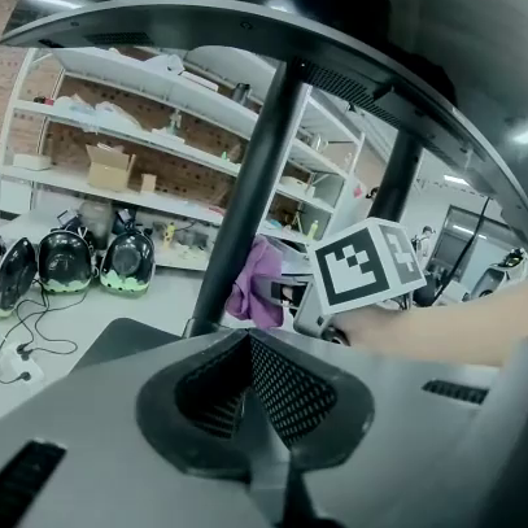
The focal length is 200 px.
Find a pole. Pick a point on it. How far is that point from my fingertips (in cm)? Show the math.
Where the fingertips would meet: pixel (257, 326), depth: about 11.0 cm
Pole: pixel (249, 200), depth: about 24.5 cm
Ahead = object depth - fingertip depth = 24.5 - 11.0 = 13.5 cm
Right of the fingertips: about 0.0 cm
Down from the fingertips: about -9.9 cm
Straight-line distance = sqrt(ahead^2 + right^2 + down^2) = sqrt(13.5^2 + 0.0^2 + (-9.9)^2) = 16.7 cm
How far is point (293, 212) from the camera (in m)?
2.719
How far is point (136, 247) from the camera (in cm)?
112.5
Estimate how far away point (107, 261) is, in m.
1.070
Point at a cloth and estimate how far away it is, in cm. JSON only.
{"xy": [264, 308], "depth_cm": 25.5}
